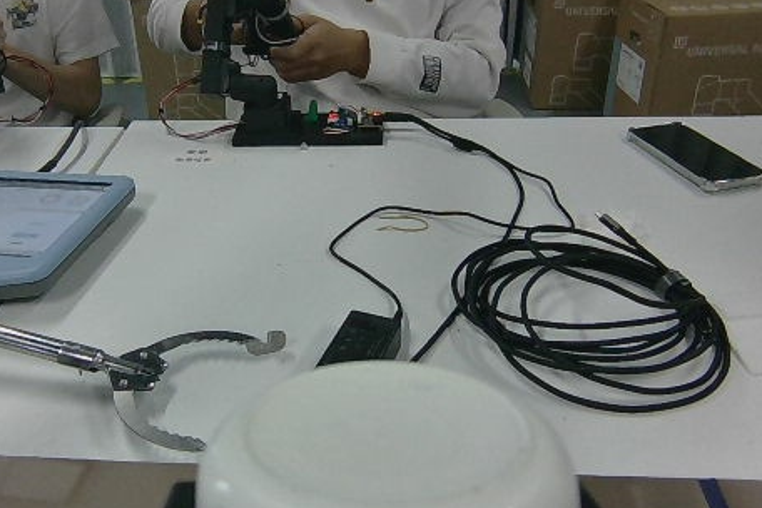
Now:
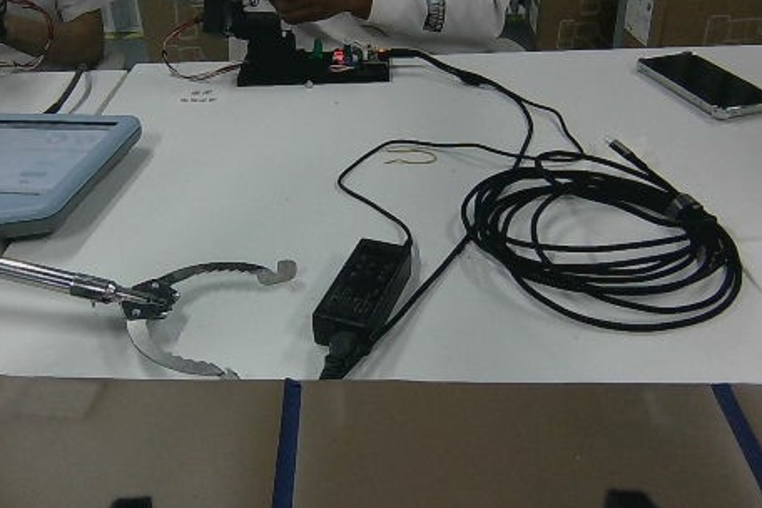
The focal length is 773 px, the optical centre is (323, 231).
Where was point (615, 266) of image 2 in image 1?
[605, 344]
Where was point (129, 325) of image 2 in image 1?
[116, 395]
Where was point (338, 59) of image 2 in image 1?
[333, 121]
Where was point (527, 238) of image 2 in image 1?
[516, 312]
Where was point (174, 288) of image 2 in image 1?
[163, 357]
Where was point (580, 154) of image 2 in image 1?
[570, 227]
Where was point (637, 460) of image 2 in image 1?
out of view
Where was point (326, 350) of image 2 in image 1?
hidden
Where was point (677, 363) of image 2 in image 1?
[665, 447]
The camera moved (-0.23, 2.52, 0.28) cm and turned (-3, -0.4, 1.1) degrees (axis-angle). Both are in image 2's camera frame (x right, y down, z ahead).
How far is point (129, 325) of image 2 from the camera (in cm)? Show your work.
Same point in image 1: (116, 395)
Lens distortion: small
Corrected for the turn = (116, 395) rotated by (3, 0.4, -1.1) degrees = (127, 357)
Disparity in y = 357 - 325 = 32 px
Pixels from centre = 357 - 231 = 126 px
Depth = (focal length · move down - pixels from centre · move ahead) / disparity = (773 · 2.52 - 126 · 0.28) / 32 = (1947.96 - 35.28) / 32 = 1912.68 / 32 = 59.8 cm
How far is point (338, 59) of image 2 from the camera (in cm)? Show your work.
Same point in image 1: (333, 121)
Lens distortion: small
Corrected for the turn = (333, 121) rotated by (3, 0.4, -1.1) degrees = (336, 79)
Disparity in y = 79 - 59 = 20 px
Pixels from centre = 79 - 231 = -152 px
Depth = (focal length · move down - pixels from centre · move ahead) / disparity = (773 · 2.52 - (-152) · 0.28) / 20 = (1947.96 - (-42.56)) / 20 = 1990.52 / 20 = 99.5 cm
